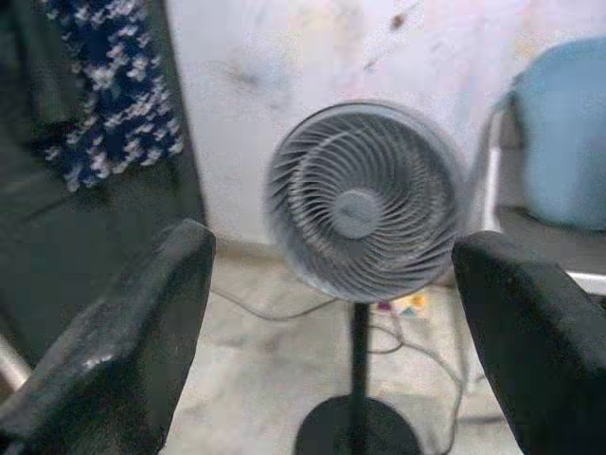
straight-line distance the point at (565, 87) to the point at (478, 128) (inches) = 9
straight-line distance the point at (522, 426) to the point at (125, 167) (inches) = 44
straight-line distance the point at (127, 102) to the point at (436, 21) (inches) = 33
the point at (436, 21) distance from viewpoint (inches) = 39
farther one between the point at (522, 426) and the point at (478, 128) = point at (478, 128)
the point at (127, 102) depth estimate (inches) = 40
